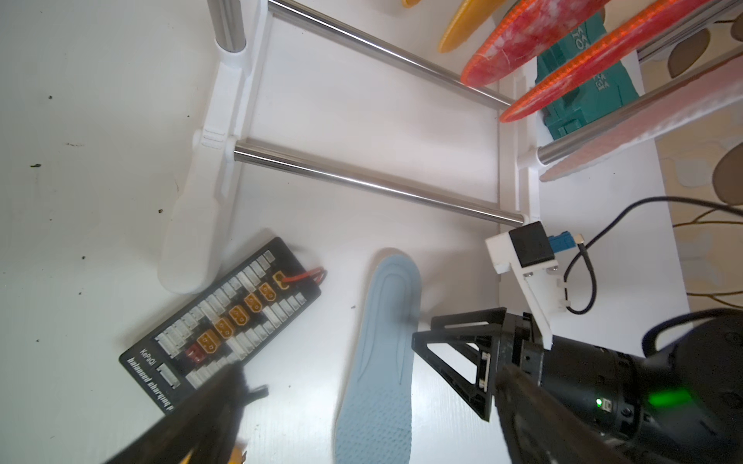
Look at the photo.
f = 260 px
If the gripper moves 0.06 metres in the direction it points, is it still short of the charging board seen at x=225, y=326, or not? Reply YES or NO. YES
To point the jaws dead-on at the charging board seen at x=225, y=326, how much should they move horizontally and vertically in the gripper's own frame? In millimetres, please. Left 120 millimetres, down 75 millimetres
